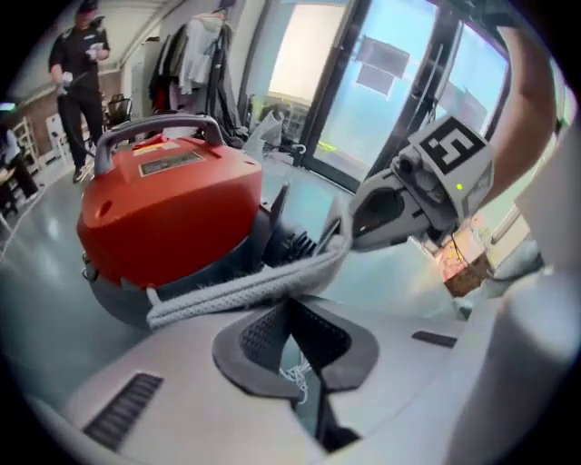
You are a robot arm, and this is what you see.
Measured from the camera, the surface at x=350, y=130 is 107.2 centimetres away.
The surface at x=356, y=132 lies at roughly 105.9 centimetres from the camera.
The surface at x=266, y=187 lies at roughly 95.5 centimetres from the camera.
